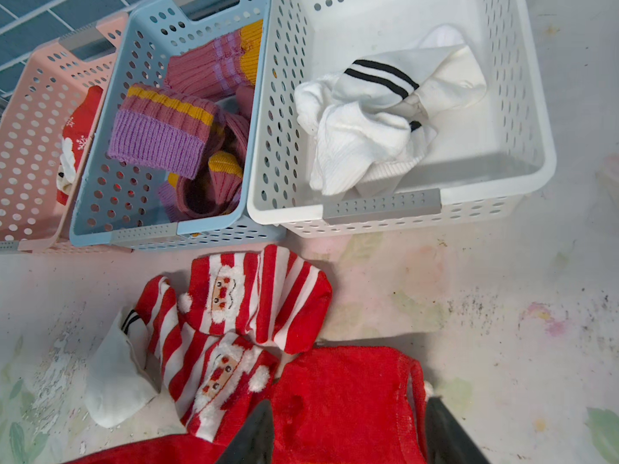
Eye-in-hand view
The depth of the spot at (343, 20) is 37 cm.
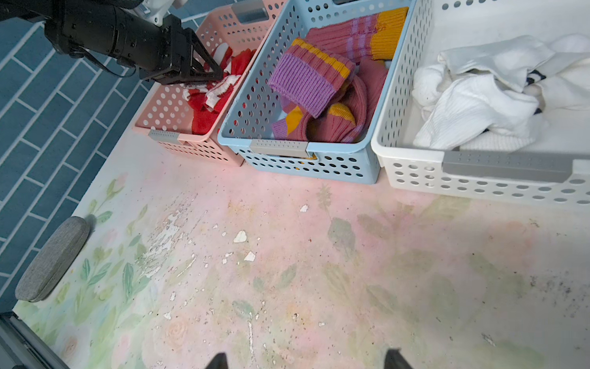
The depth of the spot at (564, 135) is 27 cm.
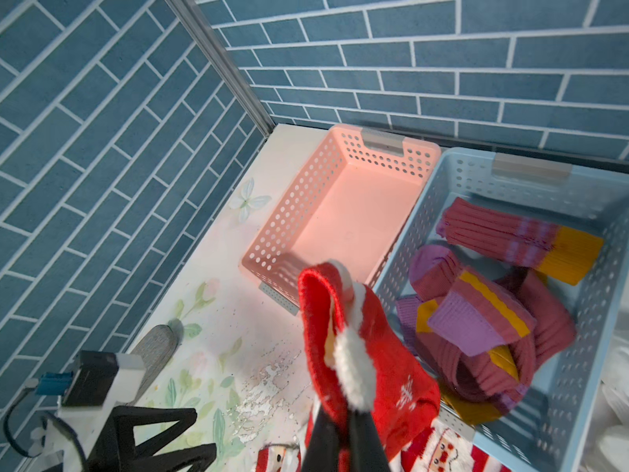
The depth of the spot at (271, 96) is 65 cm.
